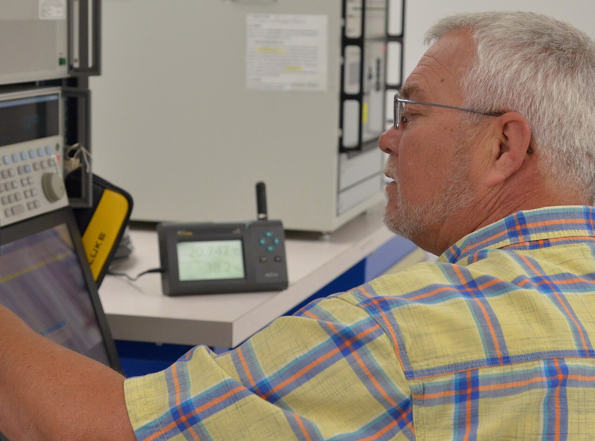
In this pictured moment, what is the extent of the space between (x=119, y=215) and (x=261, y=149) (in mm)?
803

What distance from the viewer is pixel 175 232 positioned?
2.02m

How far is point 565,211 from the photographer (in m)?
1.10

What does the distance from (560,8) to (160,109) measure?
7.27 ft

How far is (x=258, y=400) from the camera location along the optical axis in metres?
0.90

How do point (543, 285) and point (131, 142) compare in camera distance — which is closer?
point (543, 285)

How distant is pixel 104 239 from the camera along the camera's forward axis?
5.73ft

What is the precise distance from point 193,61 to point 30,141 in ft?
3.16

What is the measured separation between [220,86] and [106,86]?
31 cm

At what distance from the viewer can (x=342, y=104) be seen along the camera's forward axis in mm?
2488

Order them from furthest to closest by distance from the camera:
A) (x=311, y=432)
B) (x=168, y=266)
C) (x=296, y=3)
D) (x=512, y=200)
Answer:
(x=296, y=3) → (x=168, y=266) → (x=512, y=200) → (x=311, y=432)

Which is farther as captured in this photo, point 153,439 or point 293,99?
point 293,99

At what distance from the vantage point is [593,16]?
400 cm

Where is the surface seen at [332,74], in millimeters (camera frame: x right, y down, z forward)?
(89, -370, 2427)

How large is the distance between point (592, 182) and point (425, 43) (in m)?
0.31

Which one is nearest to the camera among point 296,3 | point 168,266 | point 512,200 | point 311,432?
point 311,432

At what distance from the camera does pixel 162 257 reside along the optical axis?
201 cm

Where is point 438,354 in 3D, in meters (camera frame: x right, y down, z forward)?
(0.13, 0.13, 0.91)

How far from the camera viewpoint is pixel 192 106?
2489mm

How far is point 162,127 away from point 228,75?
0.23m

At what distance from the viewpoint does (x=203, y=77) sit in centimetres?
247

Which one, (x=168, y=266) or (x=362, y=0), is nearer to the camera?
(x=168, y=266)

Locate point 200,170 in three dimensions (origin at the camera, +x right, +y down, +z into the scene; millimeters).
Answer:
(-256, -131, 2514)
